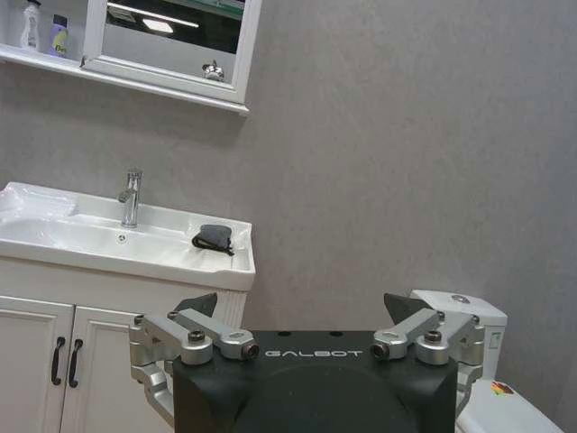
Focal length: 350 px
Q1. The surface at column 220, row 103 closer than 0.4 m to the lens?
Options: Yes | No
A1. No

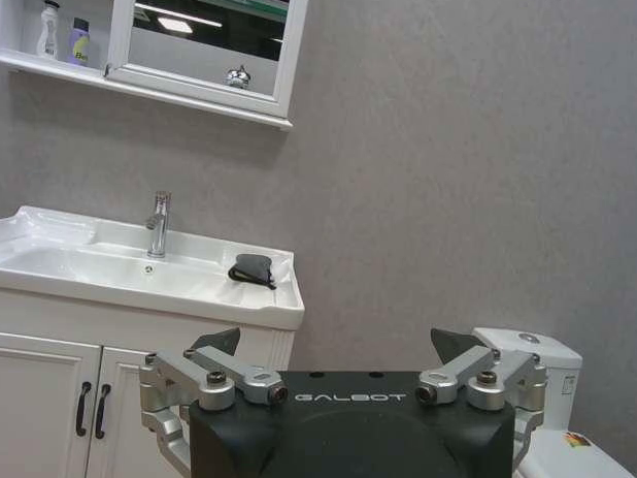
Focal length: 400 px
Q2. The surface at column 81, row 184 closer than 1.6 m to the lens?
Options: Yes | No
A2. Yes

